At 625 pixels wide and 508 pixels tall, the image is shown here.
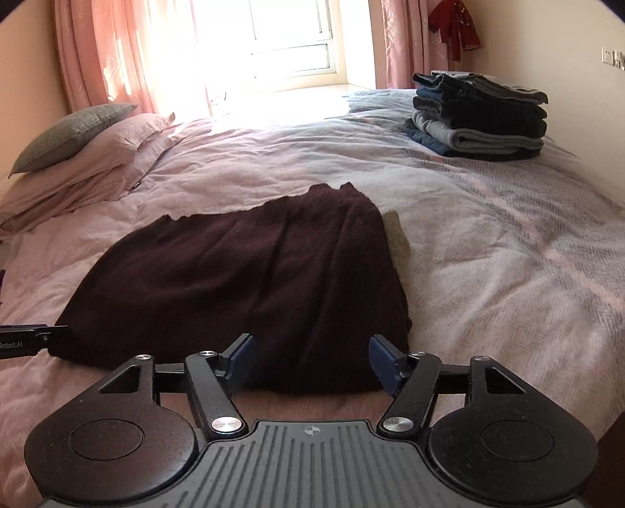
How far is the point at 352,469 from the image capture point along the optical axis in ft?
0.148

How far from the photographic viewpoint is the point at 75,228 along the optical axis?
542 millimetres

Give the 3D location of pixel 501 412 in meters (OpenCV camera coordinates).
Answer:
(0.047, 0.034, 0.055)

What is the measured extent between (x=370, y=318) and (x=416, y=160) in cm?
42.9

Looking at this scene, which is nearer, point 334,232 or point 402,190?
point 334,232

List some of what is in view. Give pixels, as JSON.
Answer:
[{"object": "bright window", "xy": [289, 42]}]

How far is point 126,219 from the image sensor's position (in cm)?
53.6

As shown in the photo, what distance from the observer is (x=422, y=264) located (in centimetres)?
29.0

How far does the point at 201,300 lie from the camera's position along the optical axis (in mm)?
248

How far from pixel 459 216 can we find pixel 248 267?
0.268m

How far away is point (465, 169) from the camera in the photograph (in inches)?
18.75

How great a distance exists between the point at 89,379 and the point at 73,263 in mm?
349

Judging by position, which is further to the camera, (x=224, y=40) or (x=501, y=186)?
(x=224, y=40)

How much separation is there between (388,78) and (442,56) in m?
0.438

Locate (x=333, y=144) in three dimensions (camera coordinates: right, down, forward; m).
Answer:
(0.052, -0.283, 0.614)

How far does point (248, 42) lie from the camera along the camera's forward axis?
185.5cm

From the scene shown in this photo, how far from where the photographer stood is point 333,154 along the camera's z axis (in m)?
0.595

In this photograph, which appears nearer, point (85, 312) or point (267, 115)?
point (85, 312)
